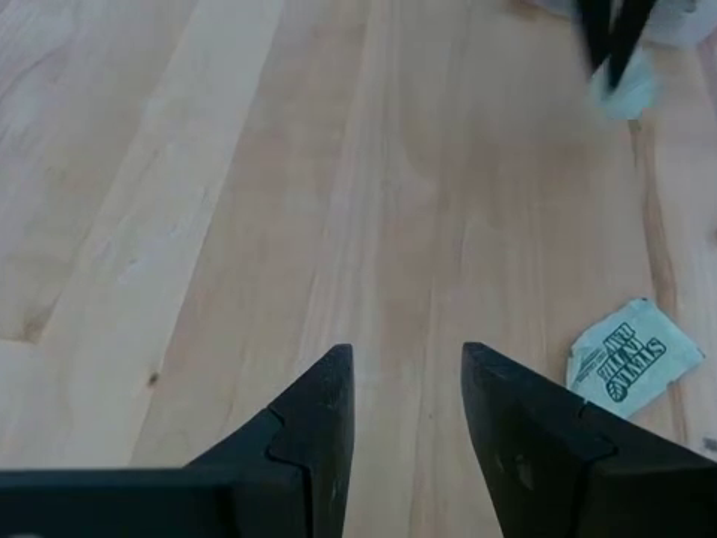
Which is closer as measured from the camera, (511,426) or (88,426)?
(511,426)

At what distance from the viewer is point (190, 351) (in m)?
0.175

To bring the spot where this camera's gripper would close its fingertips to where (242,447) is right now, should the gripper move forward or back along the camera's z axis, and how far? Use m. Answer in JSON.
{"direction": "back", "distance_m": 0.047}

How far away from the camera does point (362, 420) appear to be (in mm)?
167

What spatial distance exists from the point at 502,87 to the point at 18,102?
0.233 metres

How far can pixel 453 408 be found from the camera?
0.561ft

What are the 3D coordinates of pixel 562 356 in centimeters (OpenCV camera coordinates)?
(7.7, 3.3, 18.2)

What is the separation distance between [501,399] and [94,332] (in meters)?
0.153

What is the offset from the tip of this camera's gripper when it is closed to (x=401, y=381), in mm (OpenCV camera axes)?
(5, 21, 65)

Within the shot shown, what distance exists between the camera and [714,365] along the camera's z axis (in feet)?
0.601

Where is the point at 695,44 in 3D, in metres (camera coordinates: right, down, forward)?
(0.188, -0.126, 0.268)

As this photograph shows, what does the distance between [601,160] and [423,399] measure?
14.5 cm

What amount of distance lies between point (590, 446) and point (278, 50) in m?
0.243

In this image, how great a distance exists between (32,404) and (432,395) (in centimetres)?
13.8

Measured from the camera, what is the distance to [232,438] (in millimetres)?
65

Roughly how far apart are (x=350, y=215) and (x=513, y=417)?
13.9cm

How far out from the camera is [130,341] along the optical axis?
0.175 meters

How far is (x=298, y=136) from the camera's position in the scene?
224 mm

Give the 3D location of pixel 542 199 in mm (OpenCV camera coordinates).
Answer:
(82, -31, 215)

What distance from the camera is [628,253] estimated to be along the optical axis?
204mm

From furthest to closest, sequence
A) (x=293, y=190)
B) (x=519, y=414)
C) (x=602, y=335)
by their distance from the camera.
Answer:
1. (x=293, y=190)
2. (x=602, y=335)
3. (x=519, y=414)

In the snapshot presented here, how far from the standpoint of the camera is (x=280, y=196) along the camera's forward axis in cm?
20.8

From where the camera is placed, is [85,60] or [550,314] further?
[85,60]

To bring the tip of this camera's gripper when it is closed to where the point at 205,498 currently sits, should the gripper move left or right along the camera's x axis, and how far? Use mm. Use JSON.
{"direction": "left", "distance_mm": 21}

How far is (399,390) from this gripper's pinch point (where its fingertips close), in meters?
0.068

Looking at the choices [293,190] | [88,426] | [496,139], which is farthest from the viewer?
[496,139]

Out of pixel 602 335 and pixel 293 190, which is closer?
pixel 602 335
